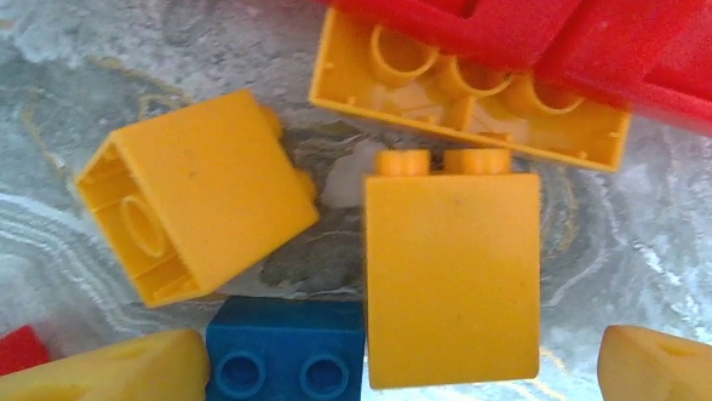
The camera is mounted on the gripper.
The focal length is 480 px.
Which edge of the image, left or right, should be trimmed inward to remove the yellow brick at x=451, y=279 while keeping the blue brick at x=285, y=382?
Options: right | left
right
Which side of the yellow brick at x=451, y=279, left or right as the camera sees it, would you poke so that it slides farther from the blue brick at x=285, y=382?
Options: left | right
left
